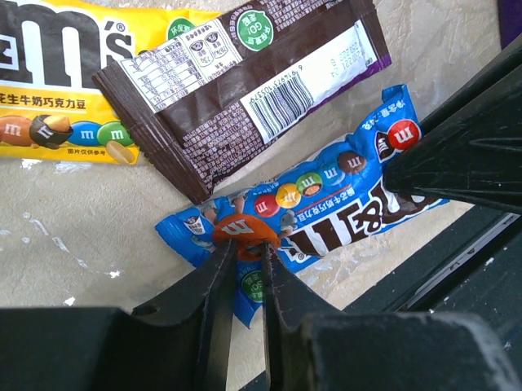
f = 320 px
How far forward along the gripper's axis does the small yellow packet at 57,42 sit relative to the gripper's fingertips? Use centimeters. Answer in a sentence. Looking down the gripper's axis, the fingertips are behind the small yellow packet at 57,42 by 3.1 centimeters.
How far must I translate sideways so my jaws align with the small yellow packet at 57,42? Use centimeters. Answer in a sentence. For the fingers to line up with the small yellow packet at 57,42, the hand should shift 6.3 centimeters left.
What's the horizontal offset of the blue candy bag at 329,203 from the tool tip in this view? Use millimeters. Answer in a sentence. I need to move sideways to line up with the blue candy bag at 329,203, and the move is 34 millimeters right.
